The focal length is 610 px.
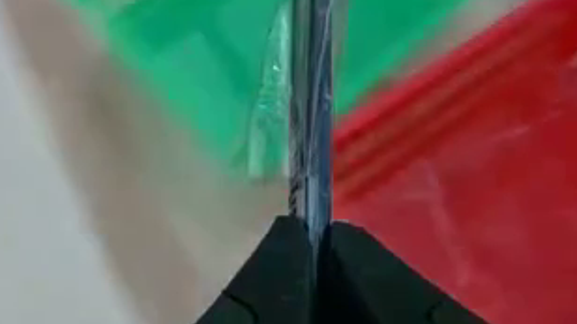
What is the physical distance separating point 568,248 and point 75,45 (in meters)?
0.206

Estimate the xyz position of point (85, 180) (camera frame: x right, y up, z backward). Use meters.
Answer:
(-0.076, -0.007, -0.223)

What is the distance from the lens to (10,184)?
0.220 m

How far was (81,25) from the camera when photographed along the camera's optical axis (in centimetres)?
24.6

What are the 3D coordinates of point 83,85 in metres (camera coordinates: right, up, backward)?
(-0.081, 0.030, -0.237)

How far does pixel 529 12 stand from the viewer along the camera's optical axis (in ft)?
0.667

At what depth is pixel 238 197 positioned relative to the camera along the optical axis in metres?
0.227

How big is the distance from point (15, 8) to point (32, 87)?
3.8 cm

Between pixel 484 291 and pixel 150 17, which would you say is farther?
pixel 150 17

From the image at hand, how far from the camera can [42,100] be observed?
233 mm

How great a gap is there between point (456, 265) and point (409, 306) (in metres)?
0.160

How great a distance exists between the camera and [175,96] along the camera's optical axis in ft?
0.626

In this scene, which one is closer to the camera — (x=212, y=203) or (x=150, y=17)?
(x=212, y=203)

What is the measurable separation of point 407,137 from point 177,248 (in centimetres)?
9.1

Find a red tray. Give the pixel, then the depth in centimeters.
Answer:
[559,156], 24.5 centimeters

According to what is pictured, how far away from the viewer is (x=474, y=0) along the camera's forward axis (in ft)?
0.888

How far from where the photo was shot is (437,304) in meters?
0.075

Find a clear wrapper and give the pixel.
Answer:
(313,44)

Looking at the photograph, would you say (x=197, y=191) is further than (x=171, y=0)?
No
